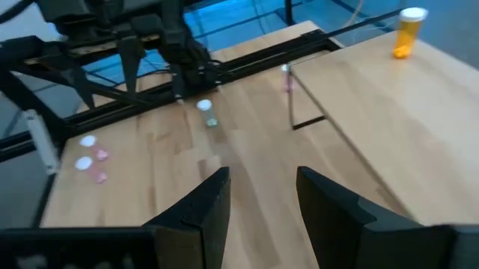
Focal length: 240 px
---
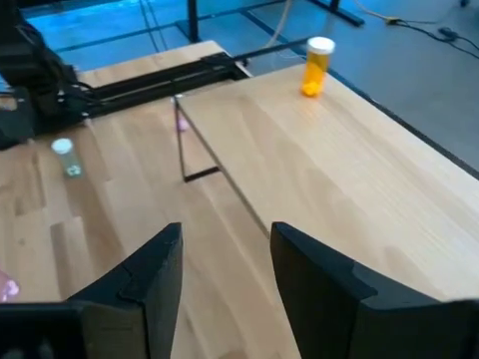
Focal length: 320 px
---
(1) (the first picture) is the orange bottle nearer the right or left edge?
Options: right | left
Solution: right
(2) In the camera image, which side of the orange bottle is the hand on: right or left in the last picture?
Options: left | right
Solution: left
